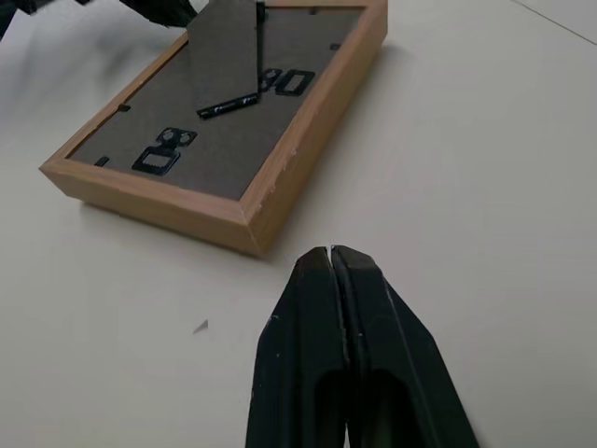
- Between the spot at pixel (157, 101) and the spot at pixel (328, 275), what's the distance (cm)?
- Roughly 19.1 cm in a straight line.
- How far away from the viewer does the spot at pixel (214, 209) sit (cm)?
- The spot at pixel (214, 209) sits about 15.7 cm away.
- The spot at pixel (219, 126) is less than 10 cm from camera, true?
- Nope.
